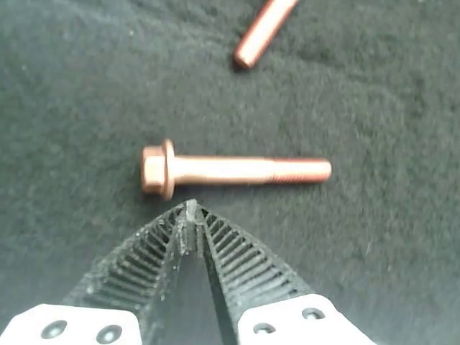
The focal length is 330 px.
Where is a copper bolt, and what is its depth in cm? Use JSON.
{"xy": [275, 11], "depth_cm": 13.4}
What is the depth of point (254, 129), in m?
0.137
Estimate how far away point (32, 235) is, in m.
0.117
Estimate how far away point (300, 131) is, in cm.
14.3
